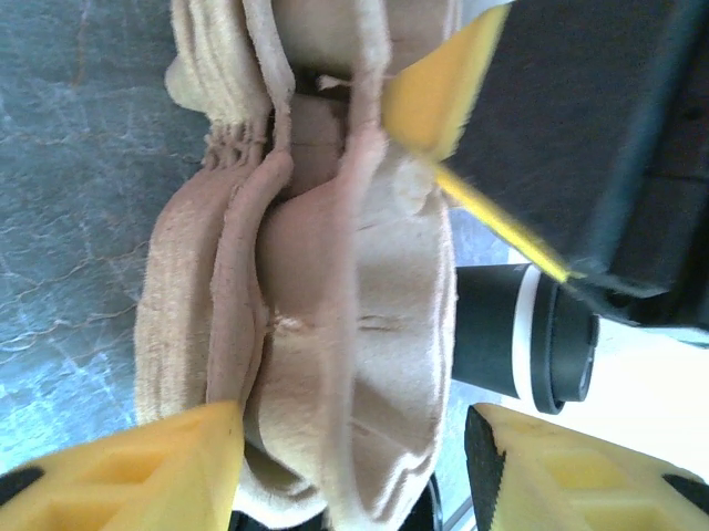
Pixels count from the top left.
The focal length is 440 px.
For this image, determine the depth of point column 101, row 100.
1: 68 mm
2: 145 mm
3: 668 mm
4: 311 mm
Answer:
2
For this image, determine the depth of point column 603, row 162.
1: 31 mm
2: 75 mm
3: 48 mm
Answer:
2
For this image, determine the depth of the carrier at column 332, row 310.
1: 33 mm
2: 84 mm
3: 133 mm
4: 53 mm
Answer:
2
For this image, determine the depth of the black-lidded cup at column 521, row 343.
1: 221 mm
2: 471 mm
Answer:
1
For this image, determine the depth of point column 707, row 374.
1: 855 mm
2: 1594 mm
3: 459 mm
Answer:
3
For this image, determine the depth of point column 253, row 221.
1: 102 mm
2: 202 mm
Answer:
1
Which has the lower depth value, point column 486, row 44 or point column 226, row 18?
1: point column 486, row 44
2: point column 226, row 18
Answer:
1
